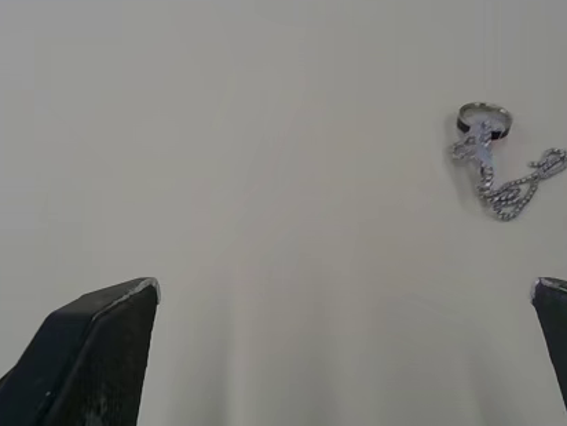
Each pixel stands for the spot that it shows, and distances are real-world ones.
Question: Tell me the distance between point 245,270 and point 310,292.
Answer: 2.4 cm.

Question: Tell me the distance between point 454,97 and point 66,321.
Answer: 21.7 cm.

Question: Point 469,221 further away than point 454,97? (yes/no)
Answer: No.

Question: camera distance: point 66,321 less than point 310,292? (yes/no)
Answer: Yes.

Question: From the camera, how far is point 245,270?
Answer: 18.7 cm.

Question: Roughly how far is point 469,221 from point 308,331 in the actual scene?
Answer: 7.8 cm.

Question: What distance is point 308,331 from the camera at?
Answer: 17.3 cm.

